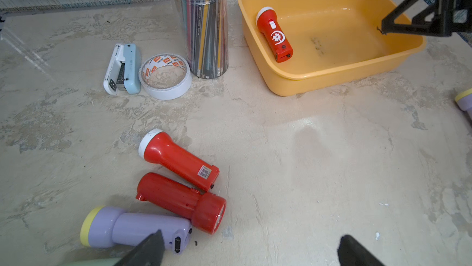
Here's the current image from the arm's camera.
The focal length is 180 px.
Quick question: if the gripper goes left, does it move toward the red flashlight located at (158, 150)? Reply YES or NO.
YES.

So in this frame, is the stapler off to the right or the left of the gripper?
left

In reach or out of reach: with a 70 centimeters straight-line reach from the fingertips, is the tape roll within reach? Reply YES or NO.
YES.

